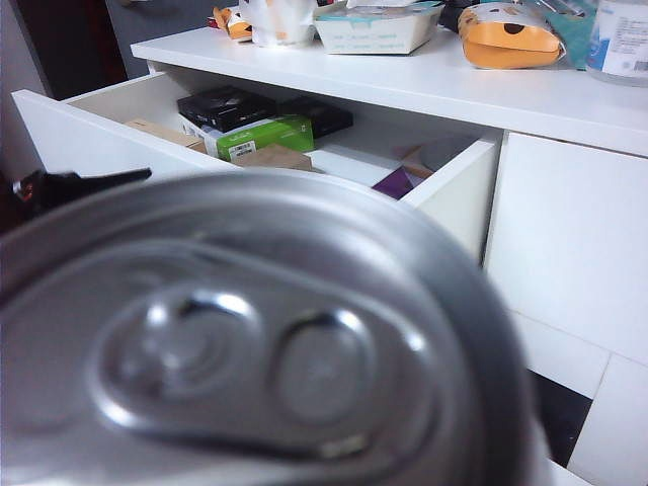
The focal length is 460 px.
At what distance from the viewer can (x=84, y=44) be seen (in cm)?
174.1

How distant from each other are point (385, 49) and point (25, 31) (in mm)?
1587

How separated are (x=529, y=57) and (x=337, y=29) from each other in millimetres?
223

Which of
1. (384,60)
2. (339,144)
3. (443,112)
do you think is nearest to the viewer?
(443,112)

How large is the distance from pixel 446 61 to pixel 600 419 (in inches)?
16.52

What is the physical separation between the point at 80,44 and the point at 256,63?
1.518m

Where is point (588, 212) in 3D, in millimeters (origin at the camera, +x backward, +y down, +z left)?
(-386, -24, -216)

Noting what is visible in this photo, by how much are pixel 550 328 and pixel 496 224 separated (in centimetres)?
12.2

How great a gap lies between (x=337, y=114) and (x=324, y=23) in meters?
0.135

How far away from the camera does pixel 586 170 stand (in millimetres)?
371

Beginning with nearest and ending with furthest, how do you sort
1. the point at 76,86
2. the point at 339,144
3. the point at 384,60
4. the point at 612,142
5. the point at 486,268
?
1. the point at 612,142
2. the point at 486,268
3. the point at 384,60
4. the point at 339,144
5. the point at 76,86

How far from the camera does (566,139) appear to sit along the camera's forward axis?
37.0 centimetres

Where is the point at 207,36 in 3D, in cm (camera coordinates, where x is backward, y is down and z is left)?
(-73.6, -32.5, 19.5)

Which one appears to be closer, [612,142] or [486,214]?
[612,142]

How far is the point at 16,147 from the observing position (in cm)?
208.2

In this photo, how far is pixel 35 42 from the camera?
160.3 centimetres

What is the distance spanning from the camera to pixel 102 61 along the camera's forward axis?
181.8 centimetres

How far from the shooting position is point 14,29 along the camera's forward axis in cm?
161.8

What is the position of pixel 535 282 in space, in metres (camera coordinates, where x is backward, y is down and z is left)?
(-0.453, 0.041, -0.201)

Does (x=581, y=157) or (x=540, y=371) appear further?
(x=540, y=371)

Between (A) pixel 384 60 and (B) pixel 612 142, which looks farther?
(A) pixel 384 60

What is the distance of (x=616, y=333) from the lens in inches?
16.65

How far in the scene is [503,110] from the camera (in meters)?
0.392
